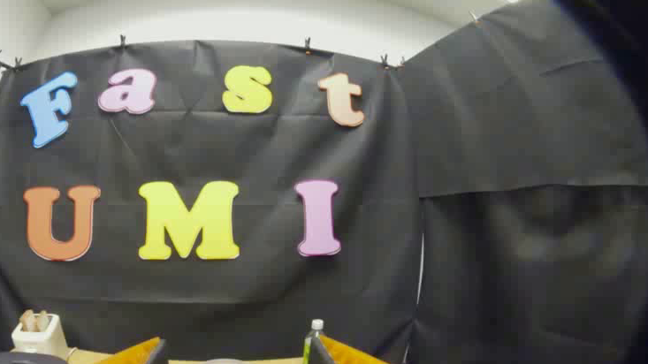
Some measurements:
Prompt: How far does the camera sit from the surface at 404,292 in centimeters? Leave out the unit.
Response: 109.2

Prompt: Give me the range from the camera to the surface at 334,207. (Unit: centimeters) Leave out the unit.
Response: 111.3

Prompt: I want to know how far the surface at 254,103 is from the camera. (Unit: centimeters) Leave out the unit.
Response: 112.8

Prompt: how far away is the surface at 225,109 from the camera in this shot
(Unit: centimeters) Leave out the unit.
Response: 106.7

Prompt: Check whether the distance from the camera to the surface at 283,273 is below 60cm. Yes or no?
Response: no

